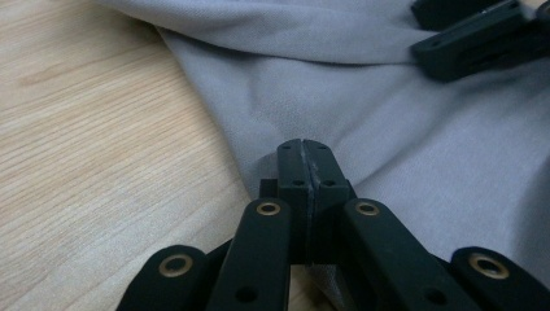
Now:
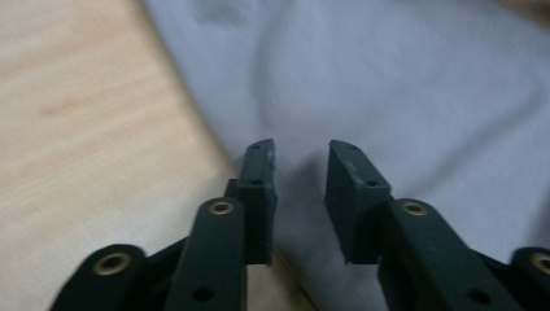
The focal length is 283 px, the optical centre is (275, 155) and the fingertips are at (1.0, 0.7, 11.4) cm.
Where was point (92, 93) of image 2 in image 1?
[74, 65]
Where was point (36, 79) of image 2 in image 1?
[14, 51]
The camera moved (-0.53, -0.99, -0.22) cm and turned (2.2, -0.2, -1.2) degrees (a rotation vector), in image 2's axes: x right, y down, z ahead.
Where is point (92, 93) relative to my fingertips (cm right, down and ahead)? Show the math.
In image 1: (74, 65)
Lens distortion: small
With the camera's turn undone = (74, 65) rotated by (-2.2, 0.2, 1.2) degrees = (80, 73)
Disparity in y = 73 - 93 = -20 px
Pixels from centre = 73 - 155 = -82 px
Depth = (focal length * move down - pixels from centre * move ahead) / disparity = (283 * (-0.99) - (-82) * (-0.22)) / (-20) = (-280.17 - 18.04) / (-20) = -298.21 / (-20) = 14.9 cm
Right of the camera = (x - centre x) * depth / focal length = (92 - 275) * 14.9 / 283 = -9.6 cm
Down from the camera = (y - centre y) * depth / focal length = (93 - 155) * 14.9 / 283 = -3.3 cm
Offset = (right, down, depth) - fingertips = (-9.6, -3.3, 14.9) - (1.0, 0.7, 11.4) = (-10.6, -4.0, 3.5) cm
Would closing now pinch that exact spot? no
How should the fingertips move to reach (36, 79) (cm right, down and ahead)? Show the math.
In image 1: (14, 51)
Lens distortion: small
With the camera's turn undone = (14, 51) rotated by (-2.2, 0.2, 1.2) degrees = (21, 58)
Disparity in y = 58 - 79 = -21 px
Pixels from centre = 58 - 155 = -97 px
Depth = (focal length * move down - pixels from centre * move ahead) / disparity = (283 * (-0.99) - (-97) * (-0.22)) / (-21) = (-280.17 - 21.34) / (-21) = -301.51 / (-21) = 14.4 cm
Right of the camera = (x - centre x) * depth / focal length = (36 - 275) * 14.4 / 283 = -12.2 cm
Down from the camera = (y - centre y) * depth / focal length = (79 - 155) * 14.4 / 283 = -3.9 cm
Offset = (right, down, depth) - fingertips = (-12.2, -3.9, 14.4) - (1.0, 0.7, 11.4) = (-13.2, -4.6, 3.0) cm
Would closing now pinch that exact spot? no
